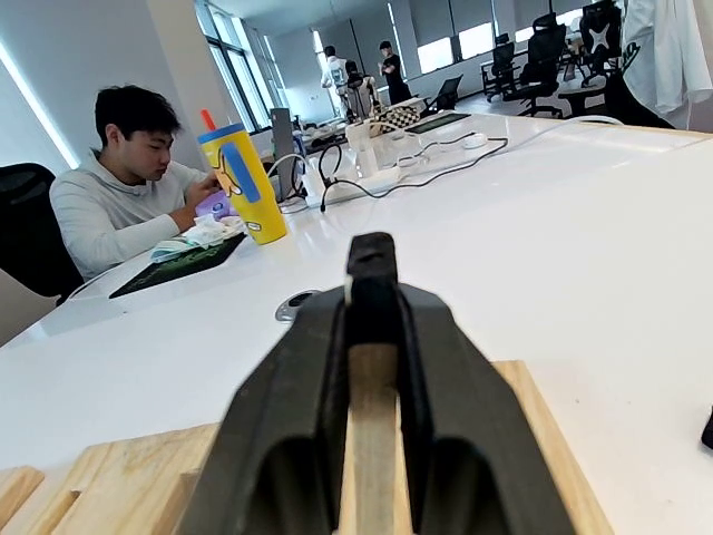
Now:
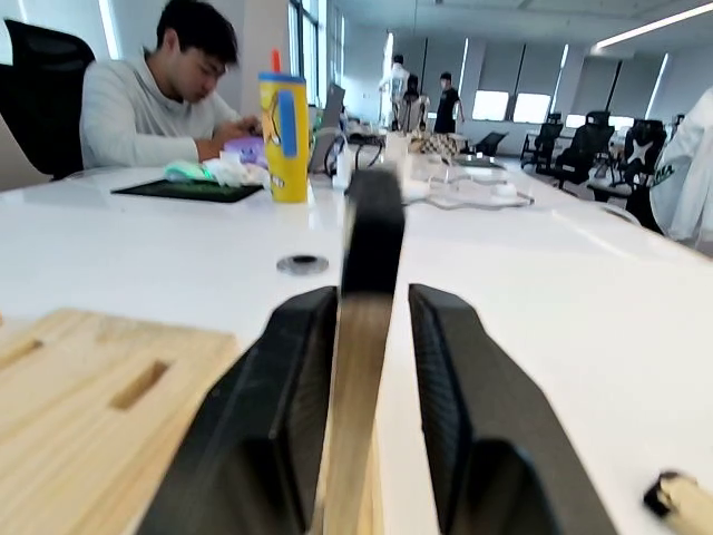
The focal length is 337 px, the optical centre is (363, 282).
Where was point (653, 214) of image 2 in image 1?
[635, 97]
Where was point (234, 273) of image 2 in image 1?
[239, 340]
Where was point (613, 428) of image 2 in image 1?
[653, 373]
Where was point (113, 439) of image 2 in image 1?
out of view
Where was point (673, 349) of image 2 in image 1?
[693, 253]
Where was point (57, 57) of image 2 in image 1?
[21, 189]
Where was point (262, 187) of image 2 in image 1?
[244, 235]
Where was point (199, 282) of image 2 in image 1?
[209, 362]
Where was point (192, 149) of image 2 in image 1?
[170, 224]
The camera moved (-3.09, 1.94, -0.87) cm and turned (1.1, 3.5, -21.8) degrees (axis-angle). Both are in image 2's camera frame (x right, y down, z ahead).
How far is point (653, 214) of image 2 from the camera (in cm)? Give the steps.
Same point in image 1: (635, 97)
Lens distortion: small
Corrected for the turn = (635, 97) rotated by (-1.1, -3.5, 21.8) degrees = (645, 218)
Disparity in x = 645 - 653 = -8 px, too small to triangulate
Estimated depth ≈ 159.6 cm
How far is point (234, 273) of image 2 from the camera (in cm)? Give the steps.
Same point in image 1: (239, 340)
Lens distortion: small
Corrected for the turn = (239, 340) rotated by (-1.1, -3.5, 21.8) degrees = (201, 292)
Disparity in x = 201 - 234 = -33 px
Pixels from centre = 201 - 363 = -162 px
Depth = (focal length * move right - pixels from centre * move ahead) / disparity = (337 * (-3.09) - (-162) * (-0.87)) / (-33) = (-1041.33 - 140.94) / (-33) = -1182.27 / (-33) = 35.8 cm
